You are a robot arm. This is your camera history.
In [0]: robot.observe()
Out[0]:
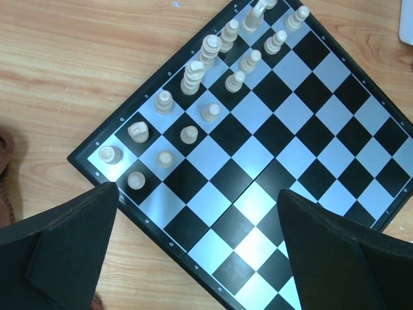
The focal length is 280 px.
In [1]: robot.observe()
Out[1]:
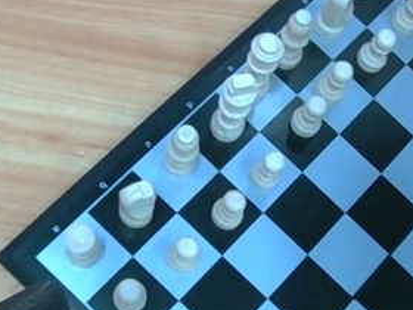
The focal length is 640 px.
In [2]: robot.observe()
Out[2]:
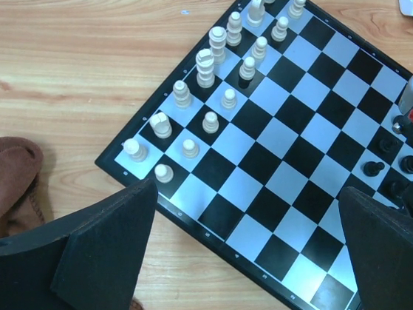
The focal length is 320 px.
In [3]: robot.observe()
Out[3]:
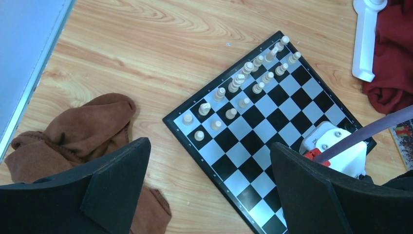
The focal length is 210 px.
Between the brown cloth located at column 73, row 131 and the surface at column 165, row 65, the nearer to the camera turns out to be the brown cloth located at column 73, row 131.
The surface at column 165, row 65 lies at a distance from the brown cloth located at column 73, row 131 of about 18.1 cm.
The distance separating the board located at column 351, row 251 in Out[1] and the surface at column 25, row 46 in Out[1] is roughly 20.8 cm.
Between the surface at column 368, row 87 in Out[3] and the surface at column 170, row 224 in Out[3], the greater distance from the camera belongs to the surface at column 368, row 87 in Out[3].
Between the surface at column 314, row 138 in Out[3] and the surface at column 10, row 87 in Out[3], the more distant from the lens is the surface at column 10, row 87 in Out[3].
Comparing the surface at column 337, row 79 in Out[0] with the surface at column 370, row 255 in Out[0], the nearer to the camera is the surface at column 370, row 255 in Out[0].
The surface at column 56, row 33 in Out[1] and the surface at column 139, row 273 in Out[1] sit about 14.5 cm from each other.
